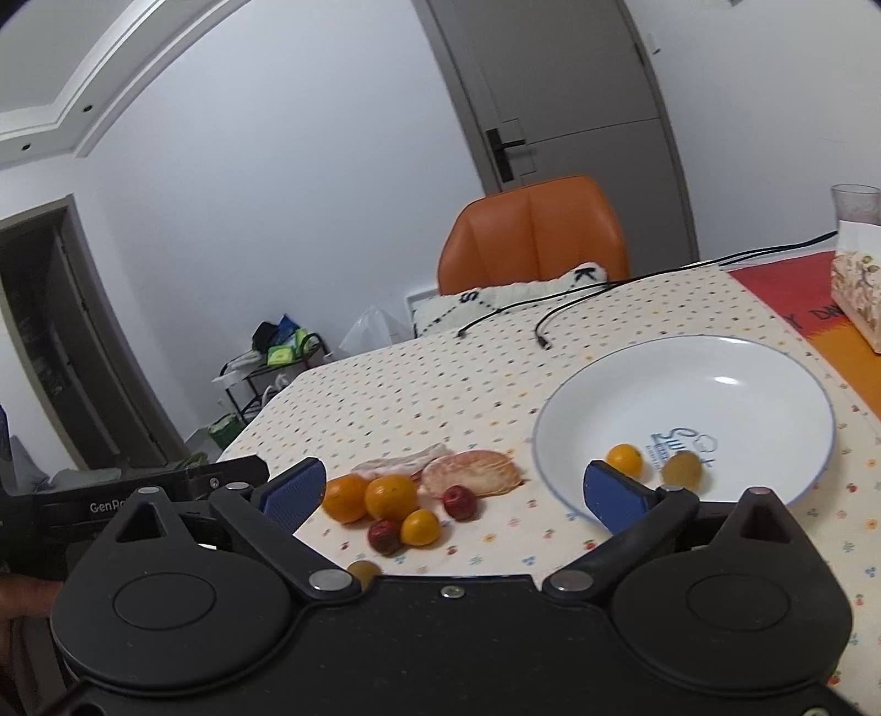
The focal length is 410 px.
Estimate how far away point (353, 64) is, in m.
1.431
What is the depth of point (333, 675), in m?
0.038
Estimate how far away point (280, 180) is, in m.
1.711
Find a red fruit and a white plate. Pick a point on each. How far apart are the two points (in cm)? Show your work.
Red fruit: at (460, 503), depth ≈ 26.7 cm
White plate: at (732, 401), depth ≈ 25.5 cm
Difference across the image ≈ 21.4 cm
Depth difference = 26.7 − 25.5 = 1.2 cm
Distance = √(difference across the image² + depth difference²) = √(21.4² + 1.2²) = 21.4 cm
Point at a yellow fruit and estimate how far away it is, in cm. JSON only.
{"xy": [390, 498], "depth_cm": 27.7}
